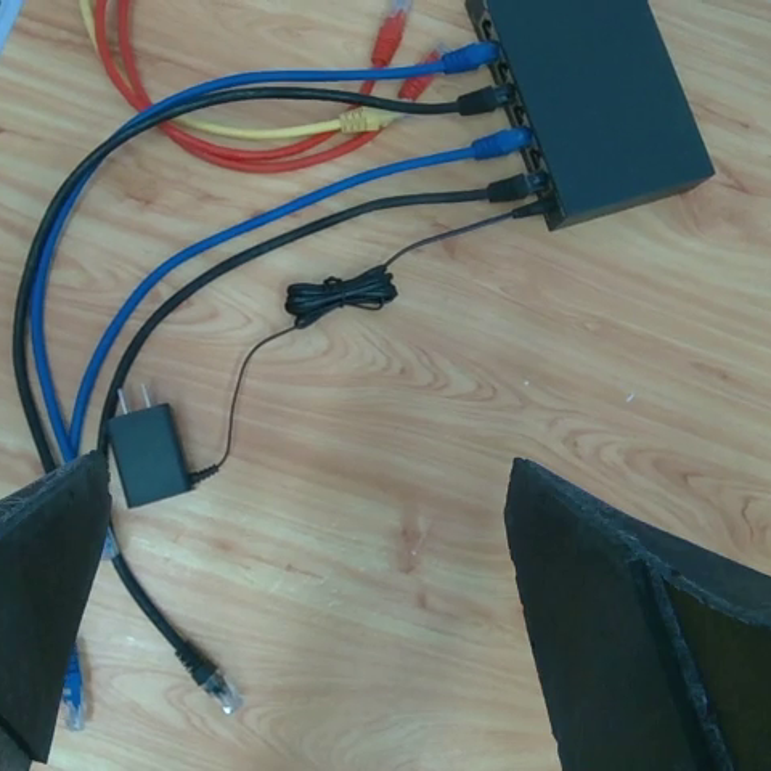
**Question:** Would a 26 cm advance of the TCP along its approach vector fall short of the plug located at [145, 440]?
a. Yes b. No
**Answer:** b. No

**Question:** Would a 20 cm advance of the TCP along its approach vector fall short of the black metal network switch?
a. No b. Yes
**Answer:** b. Yes

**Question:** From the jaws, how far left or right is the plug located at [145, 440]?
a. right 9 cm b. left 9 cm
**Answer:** b. left 9 cm

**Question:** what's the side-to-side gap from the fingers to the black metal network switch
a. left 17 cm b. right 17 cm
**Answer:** b. right 17 cm

